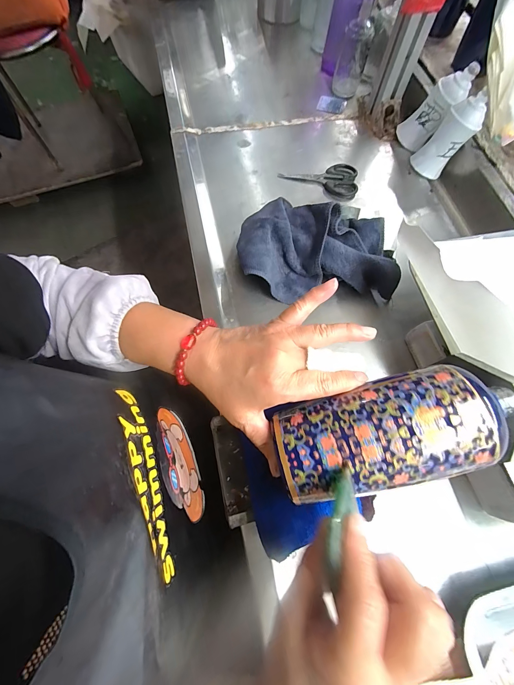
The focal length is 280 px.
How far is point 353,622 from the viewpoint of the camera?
13.7cm

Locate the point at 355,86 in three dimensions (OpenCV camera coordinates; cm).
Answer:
(20.3, -52.6, 57.1)

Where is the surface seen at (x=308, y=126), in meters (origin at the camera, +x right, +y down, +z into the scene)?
(0.097, -0.412, 0.531)

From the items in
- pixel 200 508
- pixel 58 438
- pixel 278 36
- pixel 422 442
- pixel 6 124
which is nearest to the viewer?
pixel 58 438

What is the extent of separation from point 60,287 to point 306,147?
18.97 inches

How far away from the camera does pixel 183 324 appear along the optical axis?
251 millimetres

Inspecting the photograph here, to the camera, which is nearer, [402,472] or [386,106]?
[402,472]

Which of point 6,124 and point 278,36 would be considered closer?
point 278,36

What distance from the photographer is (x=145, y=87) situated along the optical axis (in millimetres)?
1594

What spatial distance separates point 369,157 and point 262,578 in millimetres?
672

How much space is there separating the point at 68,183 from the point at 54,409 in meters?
1.528

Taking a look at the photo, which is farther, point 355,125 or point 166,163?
point 166,163

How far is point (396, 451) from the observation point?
194 millimetres

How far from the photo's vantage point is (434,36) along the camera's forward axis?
614mm

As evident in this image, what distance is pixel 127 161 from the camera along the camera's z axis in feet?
4.475

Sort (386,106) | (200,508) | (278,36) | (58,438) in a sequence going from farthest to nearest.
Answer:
(278,36)
(386,106)
(200,508)
(58,438)

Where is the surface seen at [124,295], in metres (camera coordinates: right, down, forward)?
(-0.125, -0.044, 0.262)

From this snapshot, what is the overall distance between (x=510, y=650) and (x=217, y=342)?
38.9 cm

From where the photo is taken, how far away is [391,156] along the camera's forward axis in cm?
52.3

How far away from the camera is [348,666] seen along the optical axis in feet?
0.433

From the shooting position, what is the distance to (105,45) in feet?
4.797

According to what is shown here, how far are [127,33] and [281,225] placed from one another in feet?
5.753

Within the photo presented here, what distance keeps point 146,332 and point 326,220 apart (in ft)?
0.856
